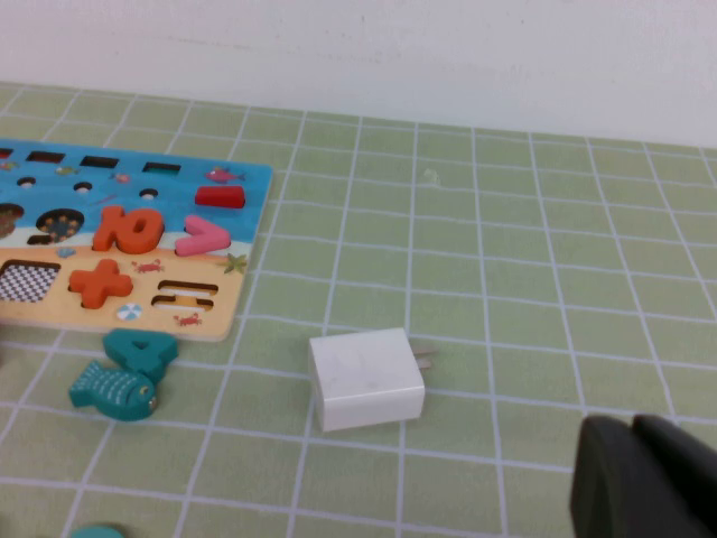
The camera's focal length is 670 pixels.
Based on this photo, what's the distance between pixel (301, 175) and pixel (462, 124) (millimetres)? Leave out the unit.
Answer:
162
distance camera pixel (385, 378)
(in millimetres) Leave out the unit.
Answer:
338
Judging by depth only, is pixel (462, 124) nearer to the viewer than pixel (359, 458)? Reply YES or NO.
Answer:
NO.
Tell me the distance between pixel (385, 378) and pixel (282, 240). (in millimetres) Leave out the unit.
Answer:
155
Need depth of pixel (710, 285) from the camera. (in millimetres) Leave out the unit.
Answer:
459
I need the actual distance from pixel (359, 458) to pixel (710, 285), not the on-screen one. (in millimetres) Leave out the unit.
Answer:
280
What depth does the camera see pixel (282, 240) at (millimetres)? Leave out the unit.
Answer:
457
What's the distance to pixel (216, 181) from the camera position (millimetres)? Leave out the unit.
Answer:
494
